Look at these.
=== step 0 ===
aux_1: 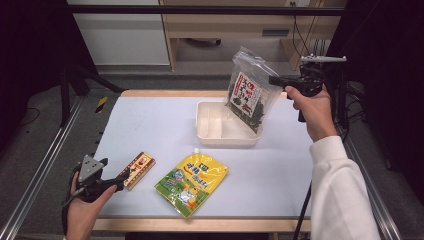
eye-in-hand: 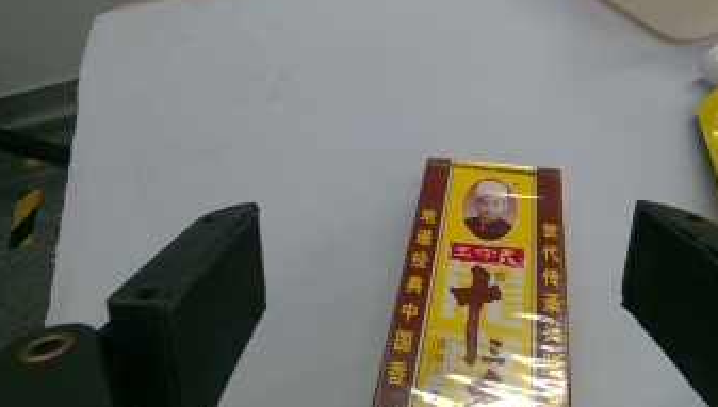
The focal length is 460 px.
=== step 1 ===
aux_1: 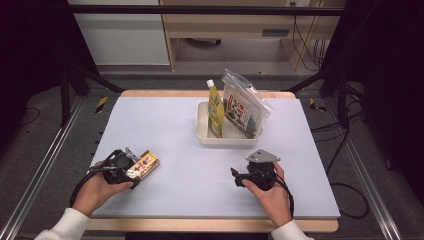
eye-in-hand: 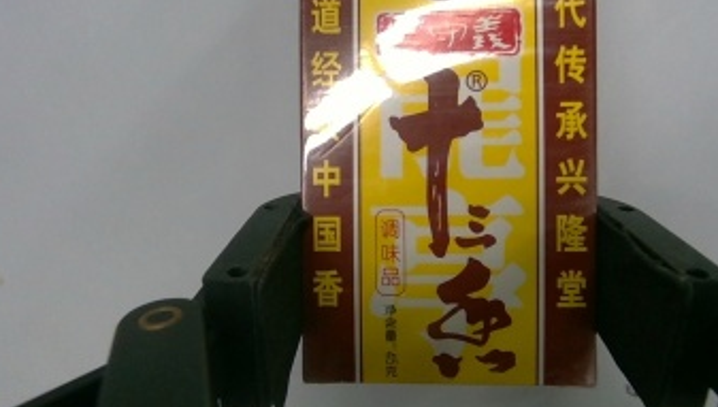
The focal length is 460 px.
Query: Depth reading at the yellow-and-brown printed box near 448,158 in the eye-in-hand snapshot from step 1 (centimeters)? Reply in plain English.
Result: The camera is 8.1 cm from the yellow-and-brown printed box near 448,158 in the eye-in-hand snapshot from step 1.
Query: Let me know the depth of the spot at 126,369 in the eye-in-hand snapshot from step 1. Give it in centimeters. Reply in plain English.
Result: It's roughly 5.4 cm from the lens.
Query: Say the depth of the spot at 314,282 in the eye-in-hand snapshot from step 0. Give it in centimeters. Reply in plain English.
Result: I'd say 19.9 cm.
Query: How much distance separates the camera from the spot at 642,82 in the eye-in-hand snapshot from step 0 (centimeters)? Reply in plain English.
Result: The depth is 26.4 cm.
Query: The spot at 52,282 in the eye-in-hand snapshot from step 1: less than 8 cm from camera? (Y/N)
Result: N
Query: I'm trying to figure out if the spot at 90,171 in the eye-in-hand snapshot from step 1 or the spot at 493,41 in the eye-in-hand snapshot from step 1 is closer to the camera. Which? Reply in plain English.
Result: That would be the spot at 493,41 in the eye-in-hand snapshot from step 1.
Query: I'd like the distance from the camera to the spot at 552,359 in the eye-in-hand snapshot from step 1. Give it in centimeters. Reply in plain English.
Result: Approximately 8.0 cm.
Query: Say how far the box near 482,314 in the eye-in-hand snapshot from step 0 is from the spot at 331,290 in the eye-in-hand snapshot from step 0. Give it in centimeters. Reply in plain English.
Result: Around 6.8 cm.
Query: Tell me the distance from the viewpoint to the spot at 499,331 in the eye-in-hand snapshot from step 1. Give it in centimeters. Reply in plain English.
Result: That's 8.1 cm.
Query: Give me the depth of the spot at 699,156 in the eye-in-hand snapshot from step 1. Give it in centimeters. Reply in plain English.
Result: 10.7 cm, roughly.
